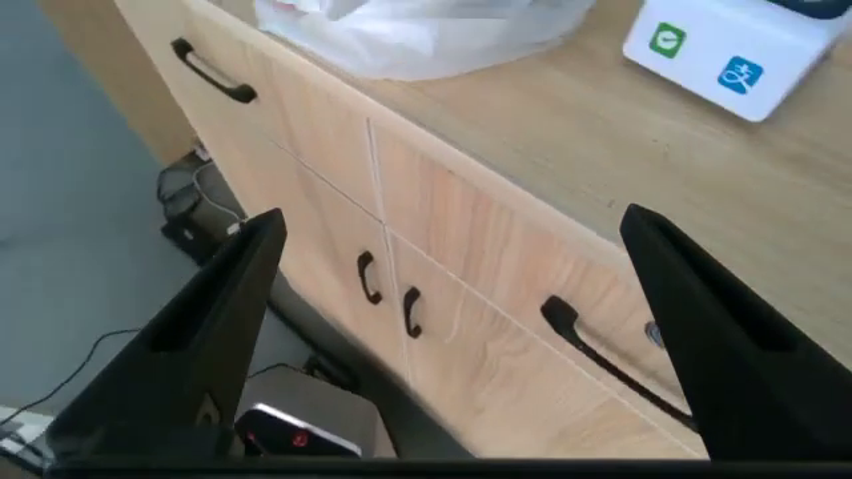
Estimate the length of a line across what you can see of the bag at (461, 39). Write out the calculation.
Physical span ≈ 18.3 cm
Endpoints: (289, 39), (561, 39)
Apparent span = 561 − 289 = 272 px
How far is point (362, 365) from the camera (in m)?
1.068
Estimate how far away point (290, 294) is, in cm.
116.7
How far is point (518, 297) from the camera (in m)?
0.319
